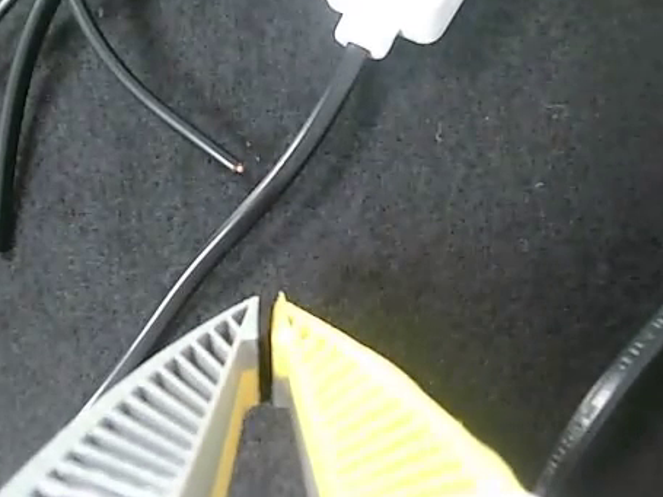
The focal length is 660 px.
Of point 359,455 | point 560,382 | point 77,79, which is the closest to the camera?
point 359,455

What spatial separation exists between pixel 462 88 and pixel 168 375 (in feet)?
0.277

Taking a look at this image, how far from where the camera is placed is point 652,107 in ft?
0.442

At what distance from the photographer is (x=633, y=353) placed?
131 mm

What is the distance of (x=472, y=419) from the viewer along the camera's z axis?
0.135 metres

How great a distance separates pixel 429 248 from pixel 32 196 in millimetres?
93

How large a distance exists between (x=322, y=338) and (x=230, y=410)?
0.066 feet

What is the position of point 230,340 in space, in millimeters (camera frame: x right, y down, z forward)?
(-18, 16, 117)

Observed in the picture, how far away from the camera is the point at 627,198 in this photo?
13.4cm

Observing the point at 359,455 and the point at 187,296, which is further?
the point at 187,296

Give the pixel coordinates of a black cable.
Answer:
[268, 185]

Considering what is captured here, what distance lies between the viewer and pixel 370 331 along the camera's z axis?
140mm

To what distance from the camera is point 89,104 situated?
15.4 centimetres

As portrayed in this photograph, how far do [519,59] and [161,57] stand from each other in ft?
0.264

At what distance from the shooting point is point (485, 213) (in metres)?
0.138

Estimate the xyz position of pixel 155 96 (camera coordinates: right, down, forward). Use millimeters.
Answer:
(-38, -33, 141)

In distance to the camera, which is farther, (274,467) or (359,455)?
(274,467)

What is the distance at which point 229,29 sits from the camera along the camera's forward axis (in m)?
0.150
